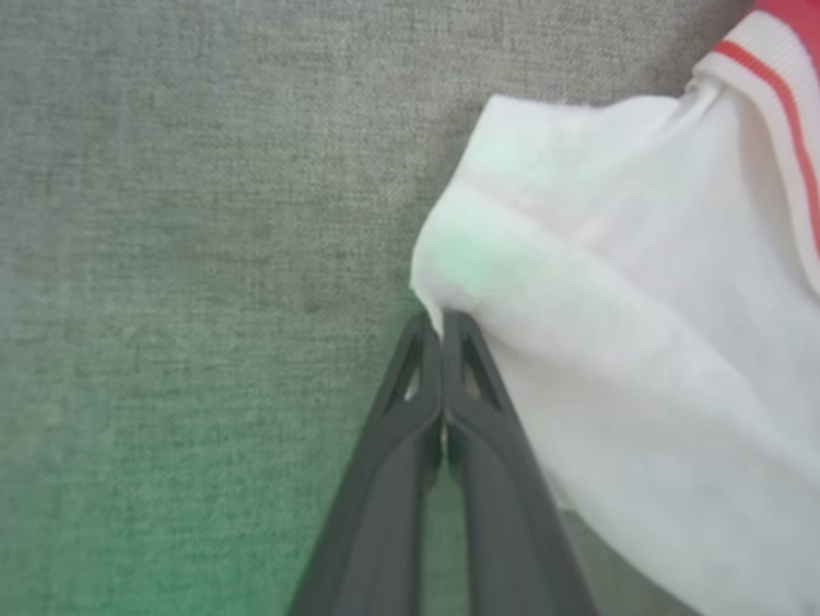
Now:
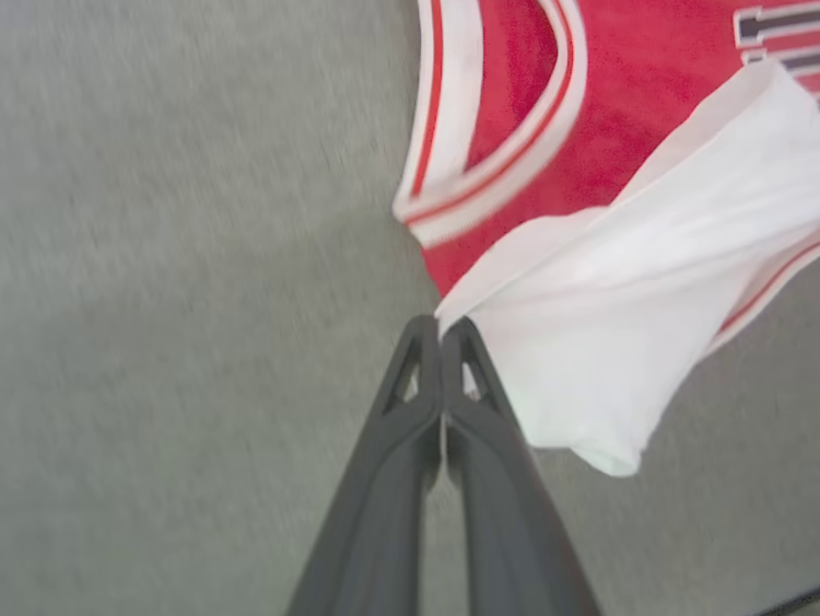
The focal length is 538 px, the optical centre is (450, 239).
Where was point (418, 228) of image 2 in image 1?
moved
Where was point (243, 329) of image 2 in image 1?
[97, 99]
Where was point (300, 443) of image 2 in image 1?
[130, 364]
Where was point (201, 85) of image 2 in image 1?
out of view
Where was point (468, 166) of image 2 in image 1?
moved
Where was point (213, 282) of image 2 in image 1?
out of view
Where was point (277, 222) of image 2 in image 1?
out of view
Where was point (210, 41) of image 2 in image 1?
out of view
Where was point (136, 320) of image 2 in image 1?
out of view
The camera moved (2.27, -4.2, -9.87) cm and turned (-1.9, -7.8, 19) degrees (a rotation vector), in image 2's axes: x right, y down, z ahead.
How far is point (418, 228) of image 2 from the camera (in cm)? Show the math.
In image 1: it moved, so can't triangulate
Estimated depth: about 20.0 cm
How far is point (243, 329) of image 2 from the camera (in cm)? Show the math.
In image 1: (97, 99)
Lens distortion: small
With the camera's turn undone = (97, 99) rotated by (1.9, 7.8, -19) degrees = (165, 194)
Parallax in y = 194 - 329 = -135 px
Pixels from centre = 194 - 239 = -45 px
Depth = (focal length * move down - pixels from centre * move ahead) / parallax = (538 * (-4.2) - (-45) * (-9.87)) / (-135) = (-2259.6 - 444.15) / (-135) = -2703.75 / (-135) = 20.0 cm
